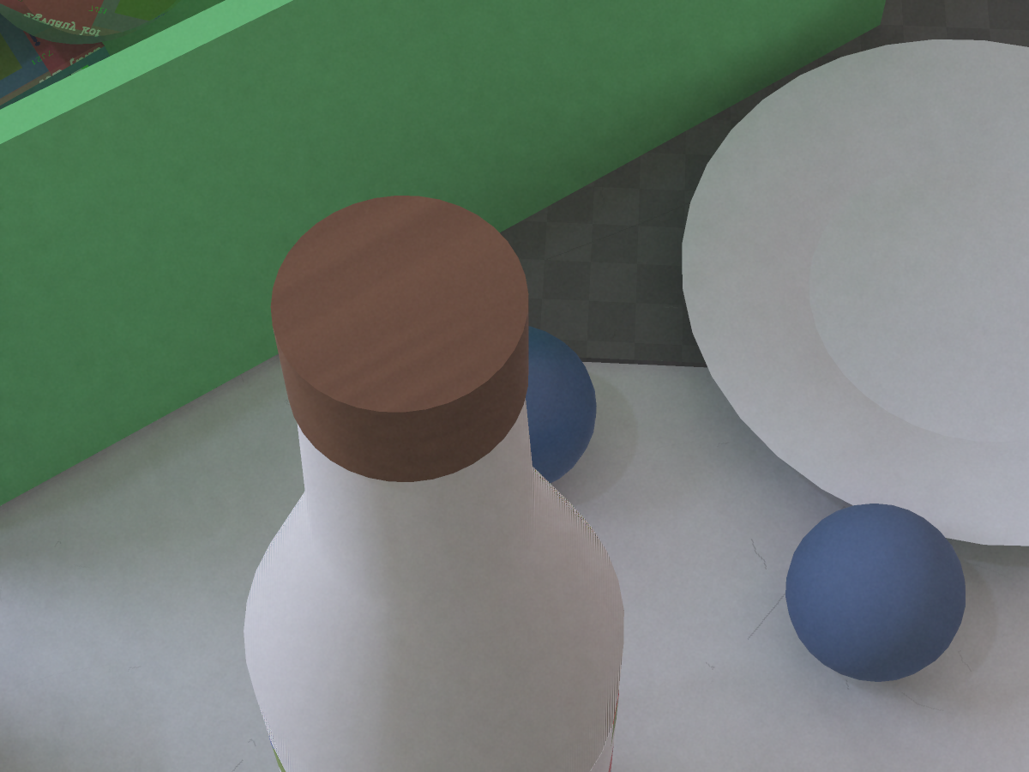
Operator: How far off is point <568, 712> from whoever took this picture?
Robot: around 11.5 inches
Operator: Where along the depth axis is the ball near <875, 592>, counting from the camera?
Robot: around 16.4 inches
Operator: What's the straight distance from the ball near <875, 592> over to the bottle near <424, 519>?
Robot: around 7.8 inches
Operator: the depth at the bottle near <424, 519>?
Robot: around 9.6 inches
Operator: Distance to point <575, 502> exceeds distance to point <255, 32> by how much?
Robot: around 3.1 inches
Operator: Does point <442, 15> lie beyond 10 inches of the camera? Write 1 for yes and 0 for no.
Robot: 1
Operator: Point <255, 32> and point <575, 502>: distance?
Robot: around 5.6 inches
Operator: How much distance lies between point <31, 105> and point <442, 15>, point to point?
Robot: around 3.7 inches
